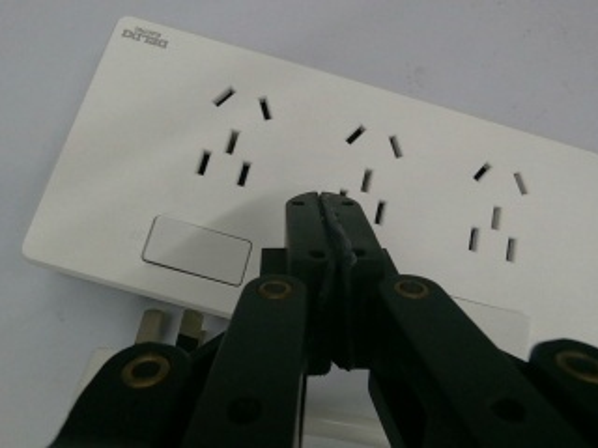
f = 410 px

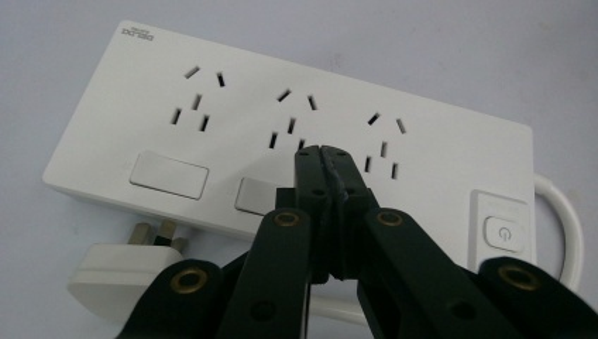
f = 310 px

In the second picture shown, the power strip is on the left.
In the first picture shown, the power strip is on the right.
